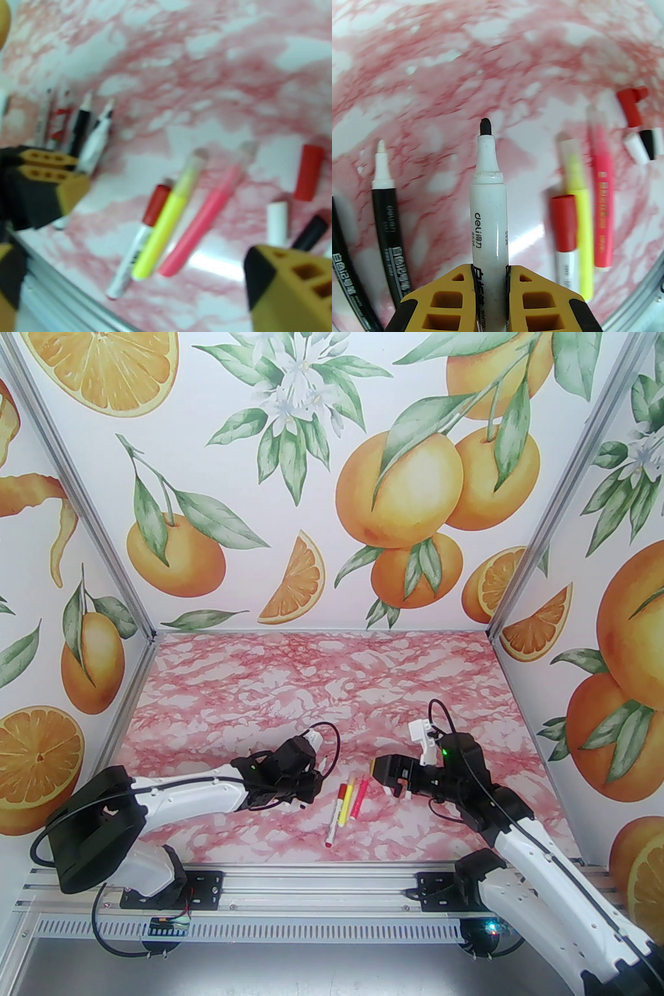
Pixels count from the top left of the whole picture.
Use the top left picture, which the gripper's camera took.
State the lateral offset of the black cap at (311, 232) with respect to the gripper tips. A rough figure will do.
The sideways correction needed to align the end effector with the black cap at (311, 232) is 116 mm right.

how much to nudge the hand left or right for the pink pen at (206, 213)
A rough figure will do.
The left/right gap between the gripper fingers and the pink pen at (206, 213) measures 54 mm right.

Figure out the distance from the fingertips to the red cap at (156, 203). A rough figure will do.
The gap from the gripper tips to the red cap at (156, 203) is around 146 mm.

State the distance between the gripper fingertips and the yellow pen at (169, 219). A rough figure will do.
The yellow pen at (169, 219) sits 139 mm from the gripper's fingertips.

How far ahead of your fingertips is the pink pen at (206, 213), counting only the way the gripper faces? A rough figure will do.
The forward distance from the fingertips along the gripper's pointing direction to the pink pen at (206, 213) is 92 mm.

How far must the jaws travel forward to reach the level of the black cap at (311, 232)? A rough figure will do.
To be level with the black cap at (311, 232), the gripper must still advance 38 mm.

